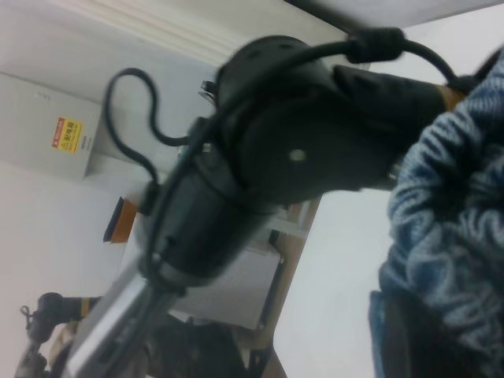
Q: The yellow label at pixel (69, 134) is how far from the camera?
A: Roughly 9.6 ft
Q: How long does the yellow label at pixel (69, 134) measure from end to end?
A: Roughly 0.6 ft
